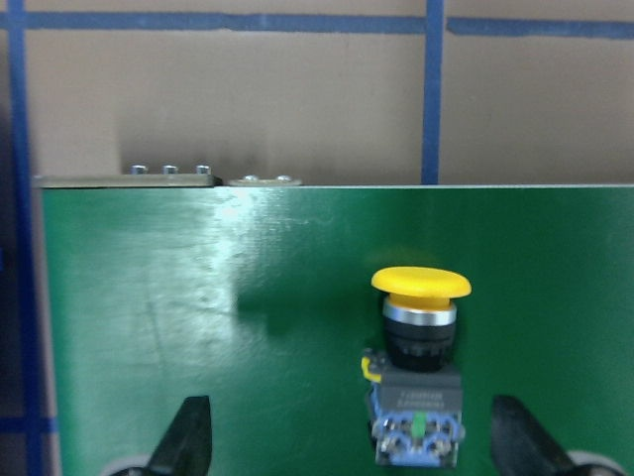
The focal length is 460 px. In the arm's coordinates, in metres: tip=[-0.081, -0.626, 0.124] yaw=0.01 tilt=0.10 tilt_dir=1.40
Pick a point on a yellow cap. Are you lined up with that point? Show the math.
Yellow cap: pixel (414, 288)
Where the gripper would land: (345, 363)
Offset right in the image ≈ 0.029 m
Offset up in the image ≈ 0.036 m
Image right, in the arm's axes = (cos(yaw), sin(yaw)) = (cos(0.01), sin(0.01)) = (1.000, 0.010)
Image up, in the arm's axes = (-sin(yaw), cos(yaw)) = (-0.010, 1.000)
Move = offset right · image right + offset up · image up = 0.029 · (1.000, 0.010) + 0.036 · (-0.010, 1.000) = (0.029, 0.036) m
New position = tip + move = (-0.081, -0.626) + (0.029, 0.036) = (-0.052, -0.590) m
Distance to move = √(0.029² + 0.036²) = 0.046 m
Lined up (within 0.02 m)? 0.046 ≥ 0.02, so no
